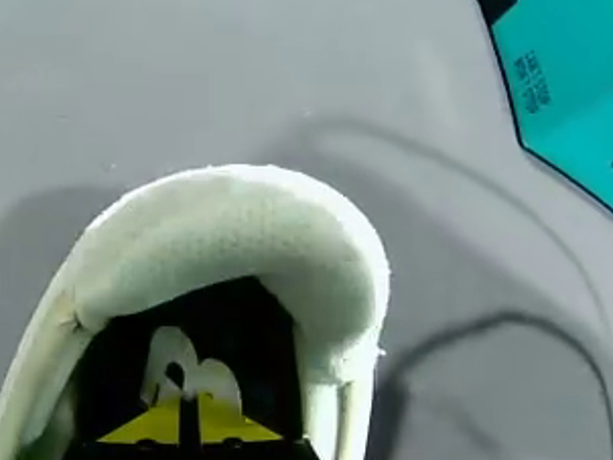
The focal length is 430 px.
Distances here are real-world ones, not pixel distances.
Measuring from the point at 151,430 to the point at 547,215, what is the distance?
295 mm

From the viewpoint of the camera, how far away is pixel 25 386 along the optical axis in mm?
73

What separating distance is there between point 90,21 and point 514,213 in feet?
0.892

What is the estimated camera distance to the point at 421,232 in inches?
8.61

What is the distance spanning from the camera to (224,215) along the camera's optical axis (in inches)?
3.19

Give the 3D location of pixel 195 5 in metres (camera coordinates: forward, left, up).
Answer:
(0.206, 0.053, 0.123)

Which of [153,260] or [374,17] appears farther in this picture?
[374,17]

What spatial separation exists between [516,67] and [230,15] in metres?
0.226

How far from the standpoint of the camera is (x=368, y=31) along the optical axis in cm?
25.3

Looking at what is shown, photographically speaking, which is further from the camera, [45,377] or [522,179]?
[522,179]

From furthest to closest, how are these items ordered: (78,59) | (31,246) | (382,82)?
1. (382,82)
2. (78,59)
3. (31,246)

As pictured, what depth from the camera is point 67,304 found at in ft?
0.261

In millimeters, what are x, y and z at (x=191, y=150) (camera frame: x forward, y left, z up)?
(178, 48, 34)

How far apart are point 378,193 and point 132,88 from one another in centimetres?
12.7

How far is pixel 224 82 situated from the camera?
196 mm

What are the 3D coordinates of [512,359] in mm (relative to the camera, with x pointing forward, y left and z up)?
(227, -126, -73)

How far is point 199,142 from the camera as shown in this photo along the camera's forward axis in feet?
0.595

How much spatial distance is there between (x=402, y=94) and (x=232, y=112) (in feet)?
0.362

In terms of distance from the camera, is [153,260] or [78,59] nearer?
[153,260]

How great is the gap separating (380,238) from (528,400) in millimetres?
146

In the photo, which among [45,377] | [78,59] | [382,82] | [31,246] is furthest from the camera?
[382,82]

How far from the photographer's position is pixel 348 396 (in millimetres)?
116

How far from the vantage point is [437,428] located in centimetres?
19.2
